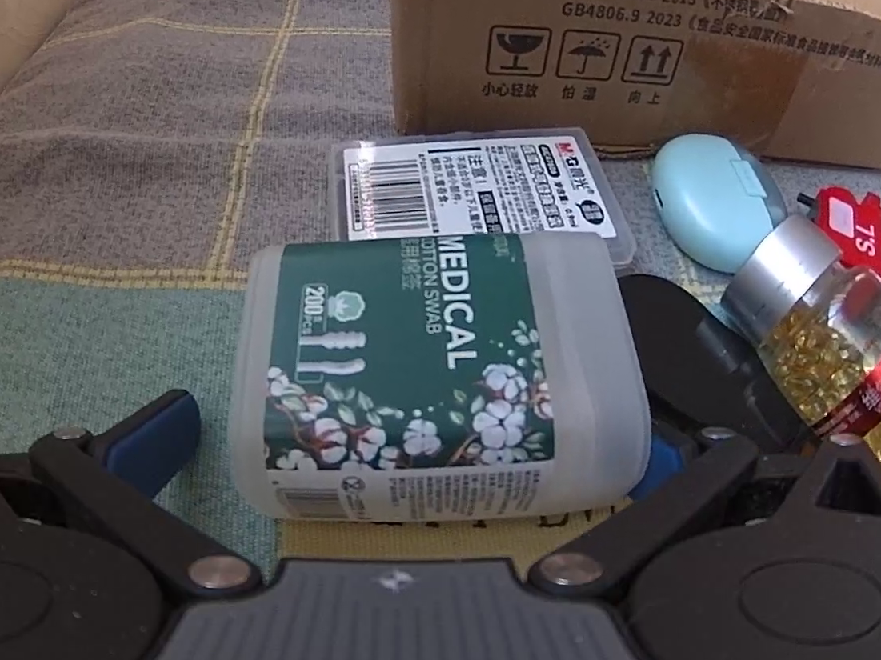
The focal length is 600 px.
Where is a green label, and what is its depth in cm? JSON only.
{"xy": [408, 358], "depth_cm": 11.6}
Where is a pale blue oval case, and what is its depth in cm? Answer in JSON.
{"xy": [719, 199], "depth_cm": 17.8}
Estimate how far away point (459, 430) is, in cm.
10.7
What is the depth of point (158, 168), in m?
0.208
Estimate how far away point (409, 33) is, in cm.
17.9
